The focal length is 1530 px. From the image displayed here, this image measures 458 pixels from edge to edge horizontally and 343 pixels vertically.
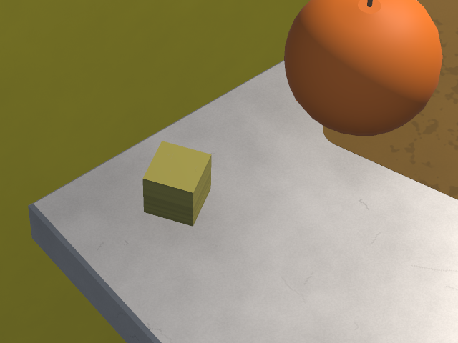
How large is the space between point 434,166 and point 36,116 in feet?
1.040

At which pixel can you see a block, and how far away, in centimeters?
(177, 183), 72.1 centimeters

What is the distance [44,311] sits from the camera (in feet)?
3.730

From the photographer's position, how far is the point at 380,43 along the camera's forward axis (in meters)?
0.724

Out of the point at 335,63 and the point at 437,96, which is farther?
the point at 437,96

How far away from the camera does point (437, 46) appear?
0.745 meters

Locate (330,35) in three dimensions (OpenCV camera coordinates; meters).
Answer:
(0.049, -0.065, 0.729)

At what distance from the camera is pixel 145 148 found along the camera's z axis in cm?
76.8

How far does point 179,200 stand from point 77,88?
0.287 metres

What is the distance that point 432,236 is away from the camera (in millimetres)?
736

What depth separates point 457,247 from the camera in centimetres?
73.2

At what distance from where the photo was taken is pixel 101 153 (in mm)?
1057

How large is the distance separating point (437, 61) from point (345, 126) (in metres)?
0.055

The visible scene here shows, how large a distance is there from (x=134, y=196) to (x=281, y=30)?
0.386 m

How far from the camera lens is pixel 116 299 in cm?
70.9

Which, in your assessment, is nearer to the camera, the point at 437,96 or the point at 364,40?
the point at 364,40

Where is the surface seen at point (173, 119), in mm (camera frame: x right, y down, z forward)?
(-39, -37, 1088)
